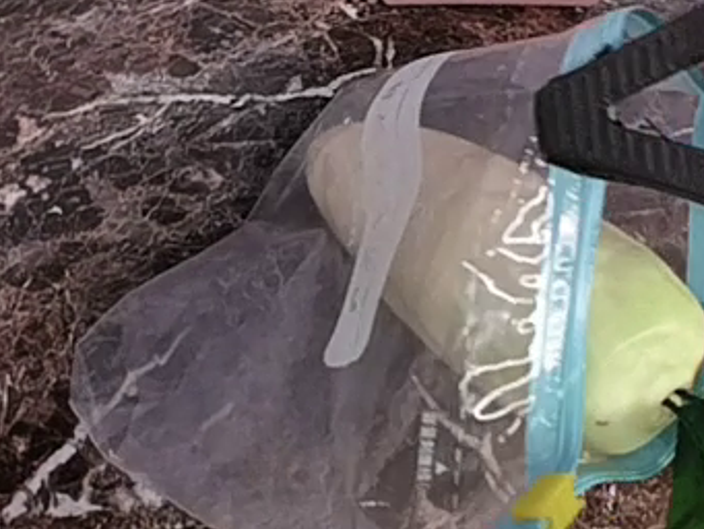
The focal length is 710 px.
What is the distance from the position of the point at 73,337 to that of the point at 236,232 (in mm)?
86

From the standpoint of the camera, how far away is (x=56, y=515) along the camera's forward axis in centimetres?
23.3

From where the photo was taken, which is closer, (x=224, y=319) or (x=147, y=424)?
(x=147, y=424)

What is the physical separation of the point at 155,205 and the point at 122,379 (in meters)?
0.081

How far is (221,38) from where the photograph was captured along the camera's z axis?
359 mm

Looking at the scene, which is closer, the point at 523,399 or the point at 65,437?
the point at 523,399

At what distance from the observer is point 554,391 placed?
14.7 cm

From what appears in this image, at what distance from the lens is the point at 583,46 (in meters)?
0.155

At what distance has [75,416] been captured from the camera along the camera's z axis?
0.252 metres

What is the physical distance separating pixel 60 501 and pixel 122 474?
2.6 centimetres

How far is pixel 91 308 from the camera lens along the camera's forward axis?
10.75 inches

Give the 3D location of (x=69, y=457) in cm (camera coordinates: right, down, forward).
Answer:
(-10.7, 7.0, 24.4)

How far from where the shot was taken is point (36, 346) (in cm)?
25.8

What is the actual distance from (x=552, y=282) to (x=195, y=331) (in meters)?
0.168

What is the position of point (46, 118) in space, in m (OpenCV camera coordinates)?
(-0.143, -0.066, 0.304)

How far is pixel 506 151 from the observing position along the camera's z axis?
15.5 cm

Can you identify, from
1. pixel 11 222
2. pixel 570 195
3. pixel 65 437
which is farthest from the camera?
pixel 11 222

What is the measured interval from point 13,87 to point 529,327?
272mm

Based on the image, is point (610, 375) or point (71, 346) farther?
point (71, 346)

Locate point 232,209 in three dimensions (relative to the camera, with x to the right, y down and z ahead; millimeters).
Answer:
(-54, -24, 315)

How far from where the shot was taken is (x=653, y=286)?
165mm

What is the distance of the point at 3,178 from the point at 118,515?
15.0 cm

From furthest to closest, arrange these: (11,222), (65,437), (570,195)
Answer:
1. (11,222)
2. (65,437)
3. (570,195)
